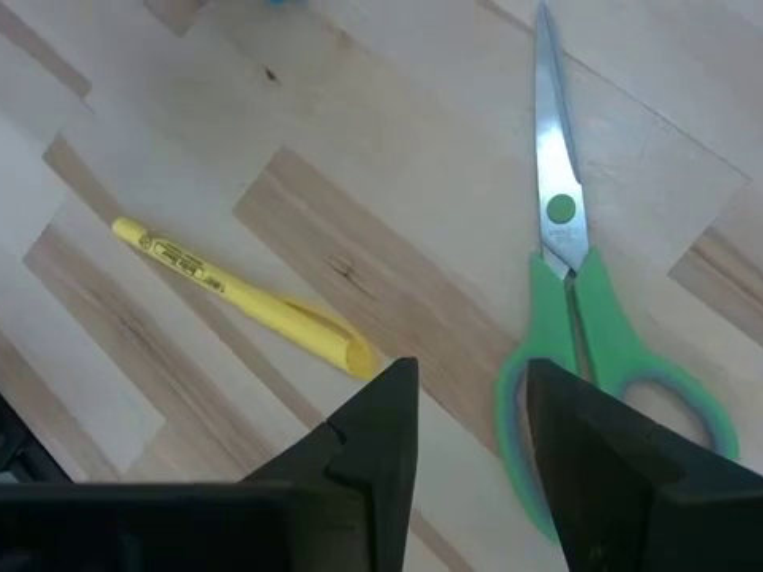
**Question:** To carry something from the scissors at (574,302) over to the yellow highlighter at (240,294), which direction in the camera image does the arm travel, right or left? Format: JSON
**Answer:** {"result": "left"}

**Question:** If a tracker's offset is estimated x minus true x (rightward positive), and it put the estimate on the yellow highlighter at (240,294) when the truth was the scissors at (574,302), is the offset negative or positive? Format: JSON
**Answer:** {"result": "negative"}

